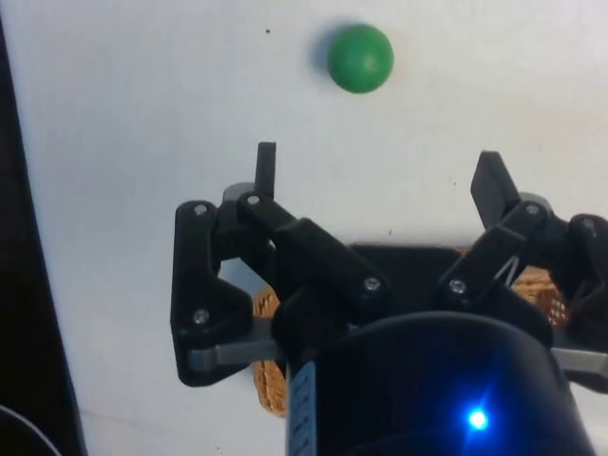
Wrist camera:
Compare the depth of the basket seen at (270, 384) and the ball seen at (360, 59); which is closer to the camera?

the ball

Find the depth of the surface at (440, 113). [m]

0.433 m

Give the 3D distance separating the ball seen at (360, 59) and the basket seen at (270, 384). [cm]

31.4 cm

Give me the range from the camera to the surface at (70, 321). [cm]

55.4 cm

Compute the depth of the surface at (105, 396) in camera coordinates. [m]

0.627 m

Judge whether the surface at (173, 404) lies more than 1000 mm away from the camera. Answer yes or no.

no

